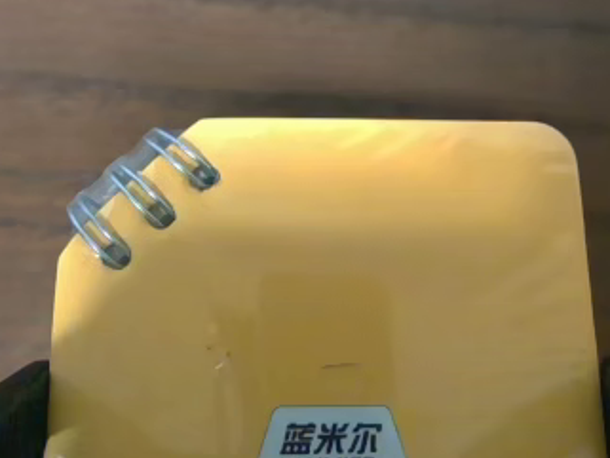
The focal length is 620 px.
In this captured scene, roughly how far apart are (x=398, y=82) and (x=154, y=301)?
0.196 ft

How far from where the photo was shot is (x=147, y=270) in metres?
0.086

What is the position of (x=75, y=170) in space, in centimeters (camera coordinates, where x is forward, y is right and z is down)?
(11.8, -4.4, -1.1)

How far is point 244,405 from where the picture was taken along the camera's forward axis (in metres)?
0.082

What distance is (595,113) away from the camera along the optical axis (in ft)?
0.353

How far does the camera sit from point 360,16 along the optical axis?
116 mm

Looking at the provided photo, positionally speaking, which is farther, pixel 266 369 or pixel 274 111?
pixel 274 111

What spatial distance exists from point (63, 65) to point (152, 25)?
0.064 feet

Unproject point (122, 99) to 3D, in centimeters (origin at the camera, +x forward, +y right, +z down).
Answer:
(11.9, -3.5, -2.5)

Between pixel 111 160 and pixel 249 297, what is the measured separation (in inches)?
1.94

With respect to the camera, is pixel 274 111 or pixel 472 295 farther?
pixel 274 111

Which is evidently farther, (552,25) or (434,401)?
(552,25)

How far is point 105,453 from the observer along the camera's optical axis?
8.2 centimetres

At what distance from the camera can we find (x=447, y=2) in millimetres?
114

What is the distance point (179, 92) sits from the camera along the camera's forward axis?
0.118m

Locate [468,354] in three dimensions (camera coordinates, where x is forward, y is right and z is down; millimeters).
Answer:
(83, 22, 17)

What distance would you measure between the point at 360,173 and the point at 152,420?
4.3cm

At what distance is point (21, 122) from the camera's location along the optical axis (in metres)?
0.121

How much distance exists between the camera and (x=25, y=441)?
0.081 m

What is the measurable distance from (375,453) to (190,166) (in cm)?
4.6
